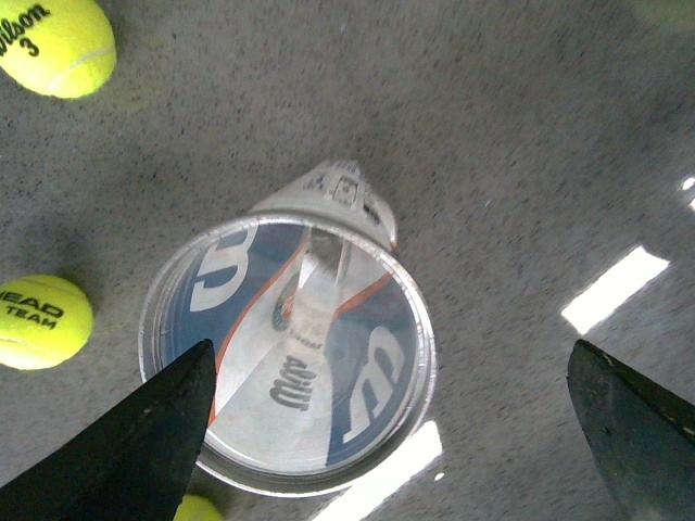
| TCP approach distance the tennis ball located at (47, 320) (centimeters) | 15.6 |
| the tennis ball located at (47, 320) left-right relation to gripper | left |
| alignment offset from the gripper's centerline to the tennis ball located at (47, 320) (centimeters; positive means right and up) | -21.1, -10.7 |
